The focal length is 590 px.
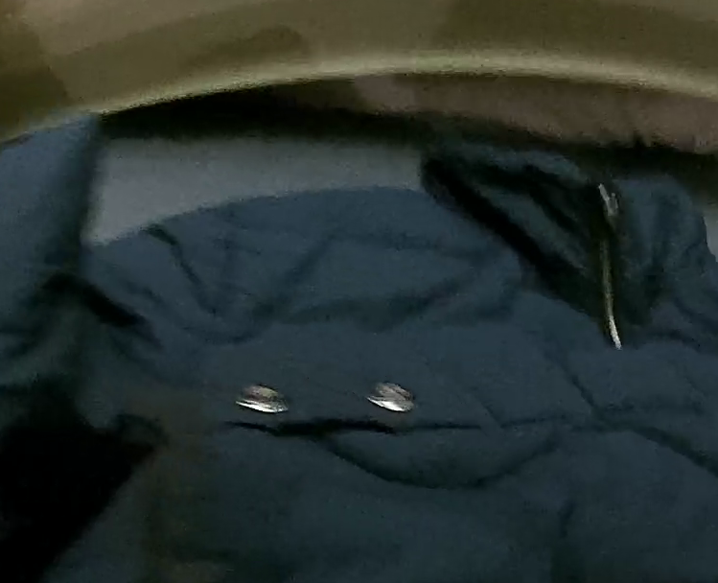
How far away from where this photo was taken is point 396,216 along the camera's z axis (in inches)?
11.48

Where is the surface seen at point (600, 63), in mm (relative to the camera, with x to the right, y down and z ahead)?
(192, -193, 419)

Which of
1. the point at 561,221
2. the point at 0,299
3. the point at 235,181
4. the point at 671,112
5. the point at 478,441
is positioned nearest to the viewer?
the point at 0,299

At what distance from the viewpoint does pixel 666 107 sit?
0.481 meters

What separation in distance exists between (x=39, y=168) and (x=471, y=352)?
172 millimetres

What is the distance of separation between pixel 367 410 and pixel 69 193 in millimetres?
121

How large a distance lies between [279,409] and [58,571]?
0.286ft

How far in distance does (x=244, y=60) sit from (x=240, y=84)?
0.073 ft

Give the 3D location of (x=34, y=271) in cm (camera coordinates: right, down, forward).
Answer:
(-9.3, -1.0, 15.3)

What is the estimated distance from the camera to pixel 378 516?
155mm

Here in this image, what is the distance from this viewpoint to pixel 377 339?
0.750 feet

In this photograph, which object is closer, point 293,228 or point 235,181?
point 293,228

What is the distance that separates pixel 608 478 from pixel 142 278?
19.9 centimetres

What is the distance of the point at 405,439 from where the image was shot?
0.559 ft

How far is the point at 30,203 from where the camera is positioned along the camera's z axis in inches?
6.63

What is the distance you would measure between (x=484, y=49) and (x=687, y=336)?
26.8 centimetres

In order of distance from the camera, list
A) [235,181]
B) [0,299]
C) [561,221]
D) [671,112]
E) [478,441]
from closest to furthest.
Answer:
[0,299] < [478,441] < [561,221] < [235,181] < [671,112]

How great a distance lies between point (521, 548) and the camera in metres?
0.146

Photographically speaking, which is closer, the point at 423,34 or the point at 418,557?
the point at 418,557

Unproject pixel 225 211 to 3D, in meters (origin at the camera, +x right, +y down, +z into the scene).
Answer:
(-0.065, -0.042, 0.287)

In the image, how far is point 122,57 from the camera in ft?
1.345

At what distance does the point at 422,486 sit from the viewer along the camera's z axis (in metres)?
0.163

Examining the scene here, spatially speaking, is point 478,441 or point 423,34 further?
point 423,34
